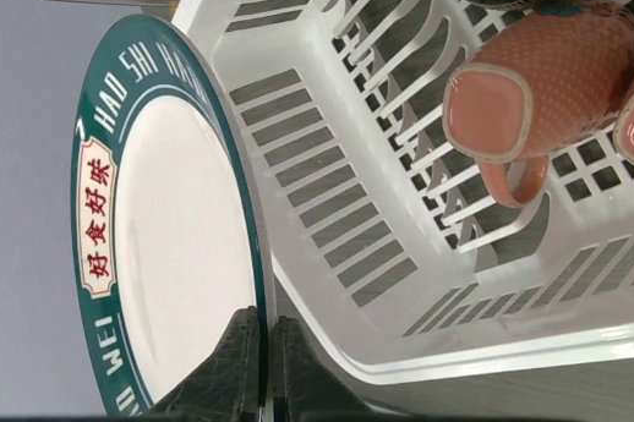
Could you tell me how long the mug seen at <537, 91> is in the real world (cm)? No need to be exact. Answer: 12 cm
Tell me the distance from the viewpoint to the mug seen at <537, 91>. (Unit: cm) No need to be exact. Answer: 25 cm
